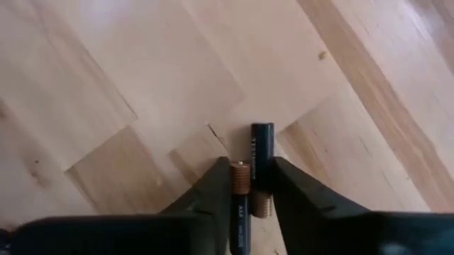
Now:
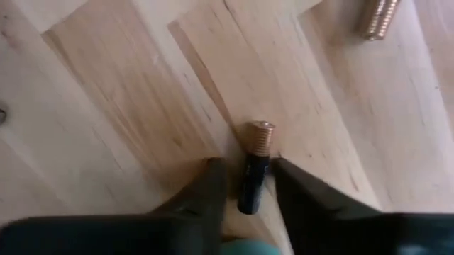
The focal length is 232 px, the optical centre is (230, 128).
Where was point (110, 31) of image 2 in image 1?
[120, 162]
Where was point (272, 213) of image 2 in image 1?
out of view
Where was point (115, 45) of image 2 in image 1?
[125, 173]
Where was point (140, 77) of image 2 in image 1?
[145, 196]
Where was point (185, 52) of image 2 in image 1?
[183, 172]
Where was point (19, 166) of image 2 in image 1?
out of view
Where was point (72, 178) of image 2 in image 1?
out of view
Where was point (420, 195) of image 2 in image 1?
out of view
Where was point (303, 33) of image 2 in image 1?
[281, 147]
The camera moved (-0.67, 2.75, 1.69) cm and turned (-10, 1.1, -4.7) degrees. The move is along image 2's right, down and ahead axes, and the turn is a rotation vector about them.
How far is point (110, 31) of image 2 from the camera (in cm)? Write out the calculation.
Match in image 1: (120, 162)
Lens distortion: small
Corrected for the turn = (120, 162) rotated by (10, -1.1, 4.7) degrees = (115, 112)
Shift in y = 112 − 31 = 81 px
Pixels from centre = 112 − 128 = -16 px
Depth = (focal length × move down − pixels from centre × move ahead) ÷ shift = (232 × 2.75 − (-16) × 1.69) ÷ 81 = (638 − (-27.04)) ÷ 81 = 665.04 ÷ 81 = 8.2 cm
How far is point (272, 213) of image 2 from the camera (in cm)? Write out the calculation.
Match in image 1: out of view, so can't triangulate
Depth ≈ 11.2 cm
